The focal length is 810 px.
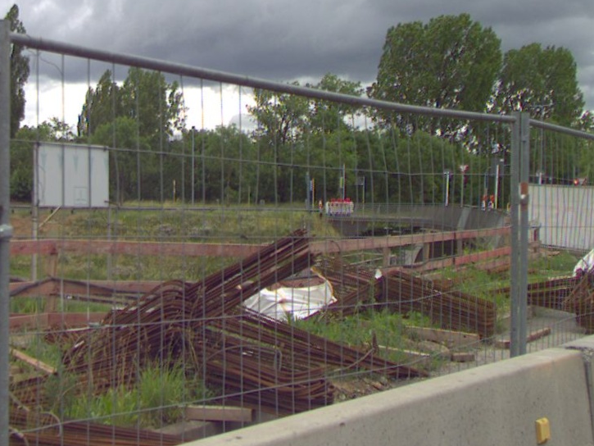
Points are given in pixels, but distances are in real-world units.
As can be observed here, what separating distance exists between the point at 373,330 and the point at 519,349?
5.07 ft

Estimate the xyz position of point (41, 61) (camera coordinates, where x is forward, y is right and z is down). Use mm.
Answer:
(2502, -816, -503)

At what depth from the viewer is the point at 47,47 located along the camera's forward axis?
250 centimetres

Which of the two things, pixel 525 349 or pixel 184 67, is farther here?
pixel 525 349

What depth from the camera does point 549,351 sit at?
9.31 m

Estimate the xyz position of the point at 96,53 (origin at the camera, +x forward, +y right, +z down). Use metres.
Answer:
(2.67, -0.67, -0.55)

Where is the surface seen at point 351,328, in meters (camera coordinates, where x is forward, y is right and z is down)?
(8.79, 0.52, 1.05)

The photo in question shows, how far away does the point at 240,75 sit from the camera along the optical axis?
3.19 m

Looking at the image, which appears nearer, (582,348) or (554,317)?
(582,348)

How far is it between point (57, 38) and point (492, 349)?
7.57m

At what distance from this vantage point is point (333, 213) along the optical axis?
63779 millimetres

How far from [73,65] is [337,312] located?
641 cm

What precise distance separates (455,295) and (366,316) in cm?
105

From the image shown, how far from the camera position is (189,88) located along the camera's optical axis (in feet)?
9.87

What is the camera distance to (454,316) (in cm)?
1035

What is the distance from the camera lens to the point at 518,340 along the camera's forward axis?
9.76 m

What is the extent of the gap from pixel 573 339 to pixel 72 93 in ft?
28.4

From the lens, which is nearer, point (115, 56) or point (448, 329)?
point (115, 56)

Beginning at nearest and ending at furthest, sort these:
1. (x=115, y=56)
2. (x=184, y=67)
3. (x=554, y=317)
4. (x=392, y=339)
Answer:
(x=115, y=56), (x=184, y=67), (x=392, y=339), (x=554, y=317)

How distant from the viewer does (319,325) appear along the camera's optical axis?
9.10 meters

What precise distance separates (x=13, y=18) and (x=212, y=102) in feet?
2.98

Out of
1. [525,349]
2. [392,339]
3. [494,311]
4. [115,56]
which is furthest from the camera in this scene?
[494,311]

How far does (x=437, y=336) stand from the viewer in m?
9.59
